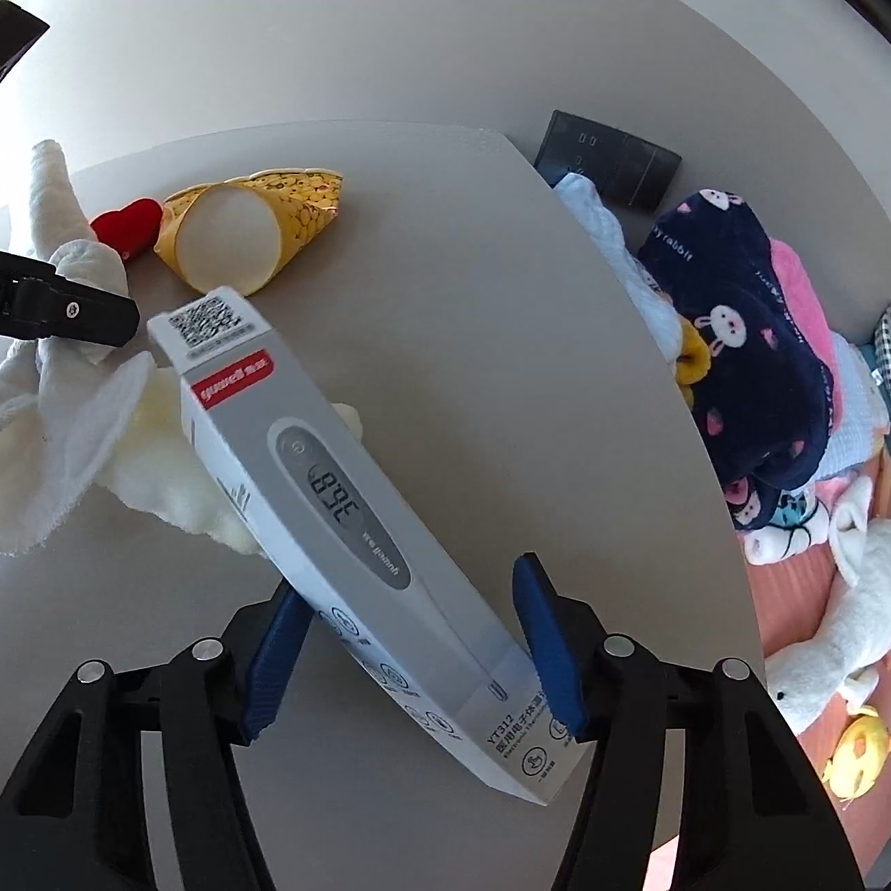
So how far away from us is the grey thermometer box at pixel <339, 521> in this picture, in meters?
0.093 m.
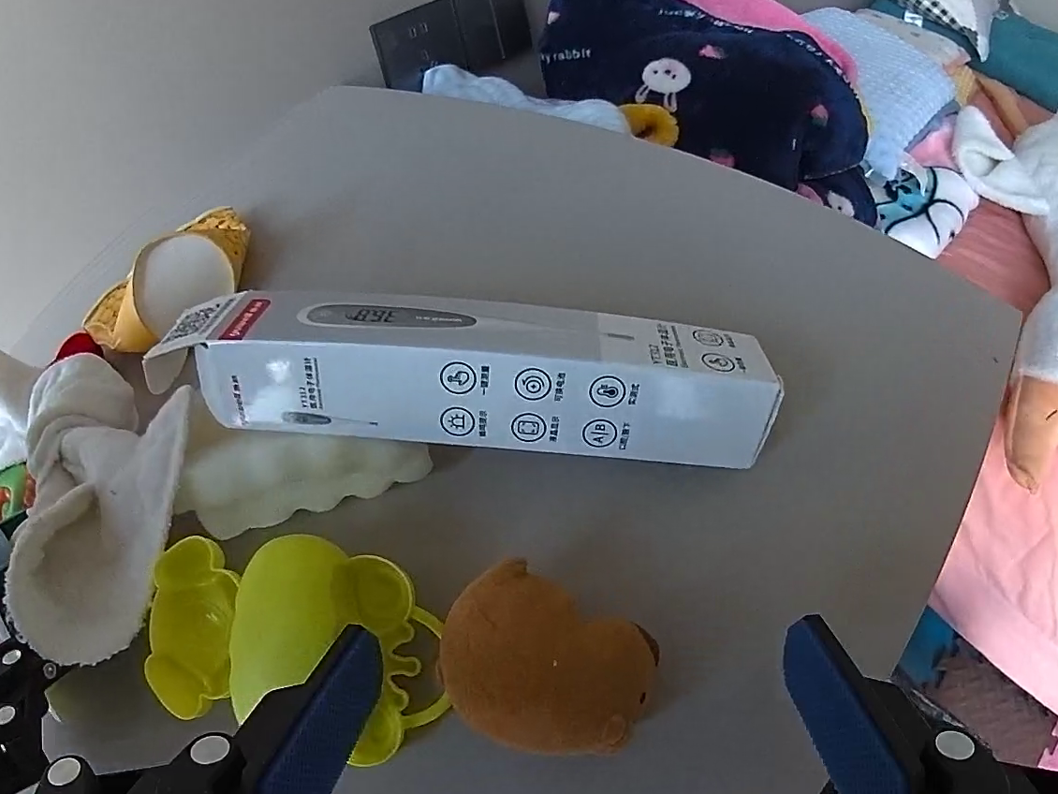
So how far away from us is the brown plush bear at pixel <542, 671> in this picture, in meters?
0.107 m.
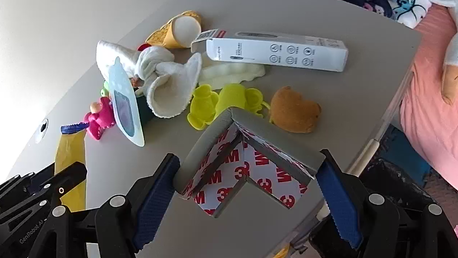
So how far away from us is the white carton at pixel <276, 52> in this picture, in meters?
0.221 m.
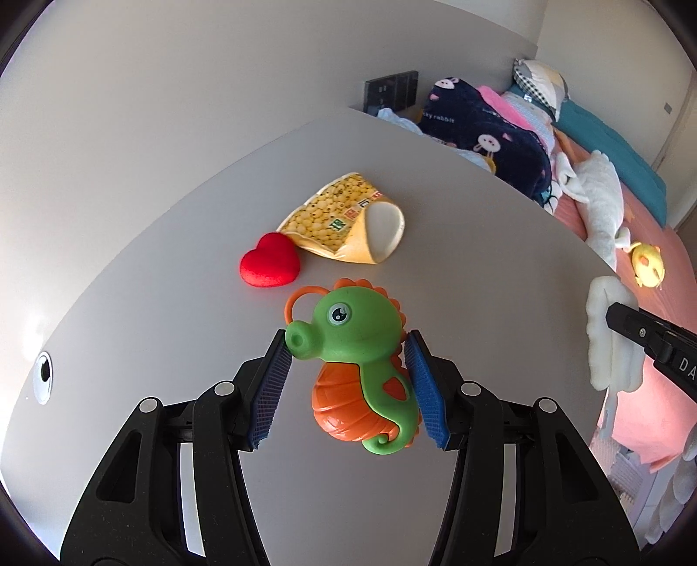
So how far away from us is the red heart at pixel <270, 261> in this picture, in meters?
0.194 m.
